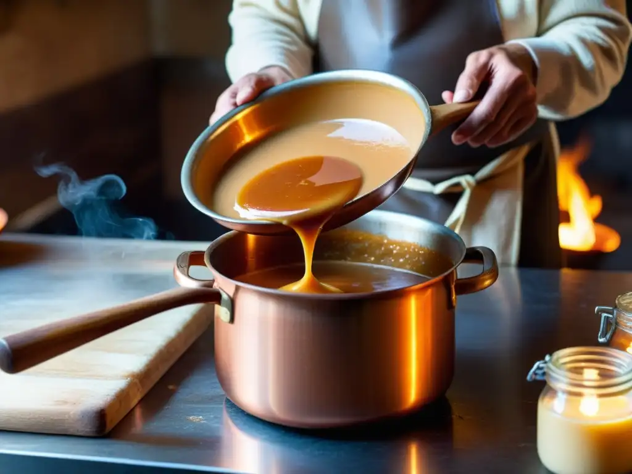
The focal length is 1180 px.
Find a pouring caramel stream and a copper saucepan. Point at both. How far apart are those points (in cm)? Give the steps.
Pouring caramel stream: at (301, 203), depth ≈ 105.5 cm
Copper saucepan: at (310, 110), depth ≈ 117.8 cm
Difference across the image ≈ 9.6 cm
Depth difference = 117.8 - 105.5 = 12.3 cm
Straight-line distance = √(difference across the image² + depth difference²) = √(9.6² + 12.3²) = 15.6 cm
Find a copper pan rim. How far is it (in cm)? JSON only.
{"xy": [344, 295], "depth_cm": 93.0}
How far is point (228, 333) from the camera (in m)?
0.986
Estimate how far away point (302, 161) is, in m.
1.112
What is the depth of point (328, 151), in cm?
112.1
